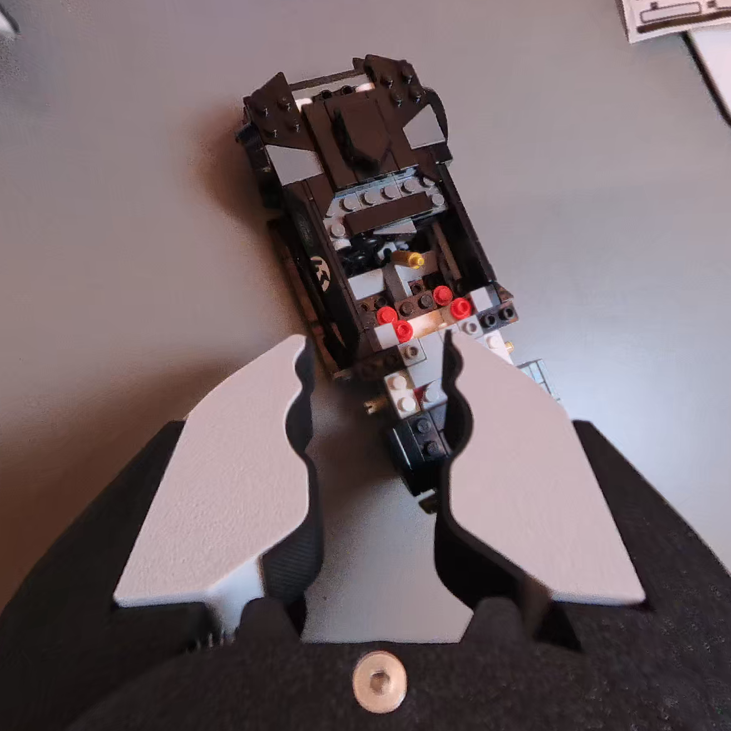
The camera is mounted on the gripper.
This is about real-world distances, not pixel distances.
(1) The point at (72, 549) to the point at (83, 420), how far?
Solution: Approximately 0.100 meters.
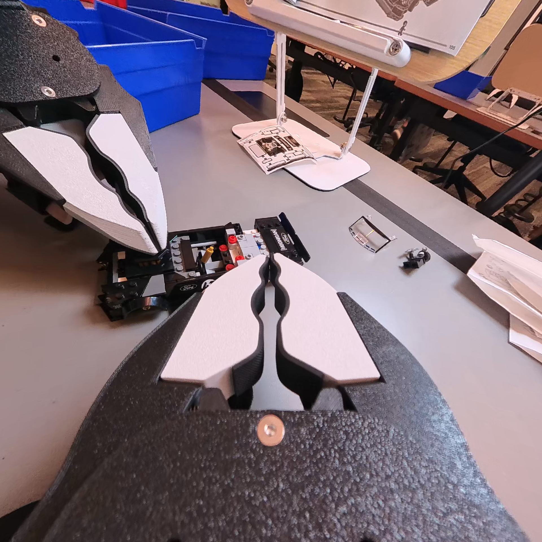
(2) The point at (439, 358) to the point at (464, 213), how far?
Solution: Approximately 0.309 meters.
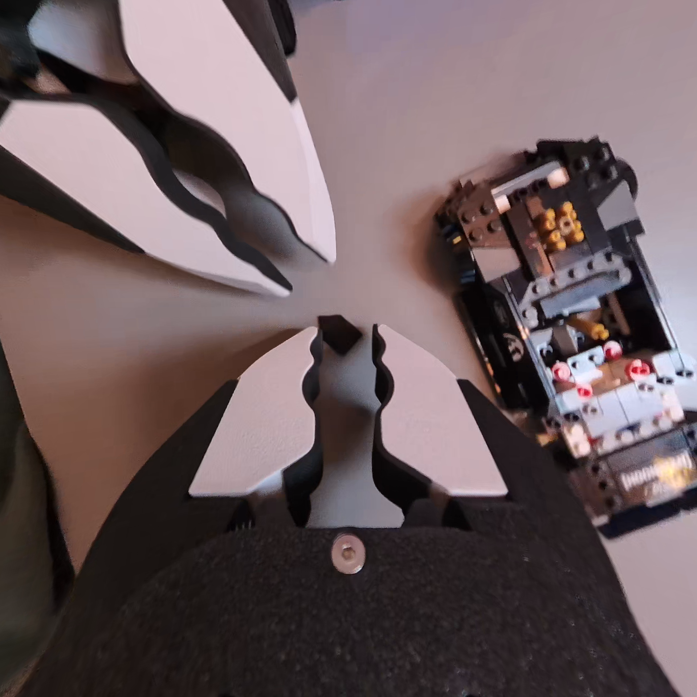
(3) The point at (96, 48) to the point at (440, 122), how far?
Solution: Approximately 0.136 meters.
